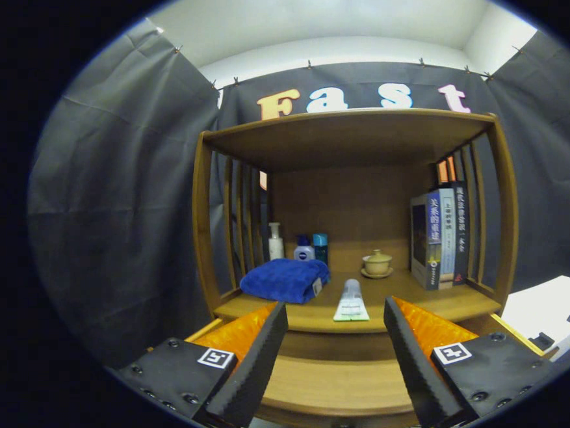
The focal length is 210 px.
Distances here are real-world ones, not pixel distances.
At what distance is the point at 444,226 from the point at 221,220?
1097 mm

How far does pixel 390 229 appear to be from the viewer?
58.3 cm

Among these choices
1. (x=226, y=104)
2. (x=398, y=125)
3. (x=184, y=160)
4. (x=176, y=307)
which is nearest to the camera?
(x=398, y=125)

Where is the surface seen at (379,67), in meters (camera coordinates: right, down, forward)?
(0.536, -1.136, 0.983)

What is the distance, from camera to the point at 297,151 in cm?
48.9

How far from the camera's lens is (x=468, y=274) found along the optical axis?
33.0 centimetres

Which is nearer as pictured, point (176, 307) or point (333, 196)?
point (333, 196)

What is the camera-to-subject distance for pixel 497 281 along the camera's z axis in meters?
0.217

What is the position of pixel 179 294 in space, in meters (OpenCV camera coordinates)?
(-0.535, 0.425, 0.865)

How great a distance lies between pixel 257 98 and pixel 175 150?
68.7 centimetres

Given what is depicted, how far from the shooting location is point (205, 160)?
1.318 ft

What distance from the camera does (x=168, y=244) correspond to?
877 millimetres

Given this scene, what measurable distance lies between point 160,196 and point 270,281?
2.439 feet

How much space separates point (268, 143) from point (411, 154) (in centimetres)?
35.9

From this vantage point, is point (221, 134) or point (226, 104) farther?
point (226, 104)

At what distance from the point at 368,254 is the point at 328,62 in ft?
4.914

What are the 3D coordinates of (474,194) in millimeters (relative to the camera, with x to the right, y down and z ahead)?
(408, -53, 328)

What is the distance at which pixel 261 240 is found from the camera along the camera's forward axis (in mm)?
624

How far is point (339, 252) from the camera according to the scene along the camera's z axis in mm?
635

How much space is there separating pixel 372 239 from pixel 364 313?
0.336m

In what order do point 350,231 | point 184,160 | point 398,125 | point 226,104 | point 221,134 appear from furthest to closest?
point 226,104, point 184,160, point 350,231, point 221,134, point 398,125

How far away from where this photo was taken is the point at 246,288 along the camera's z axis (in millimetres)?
457

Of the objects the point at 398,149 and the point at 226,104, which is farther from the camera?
the point at 226,104
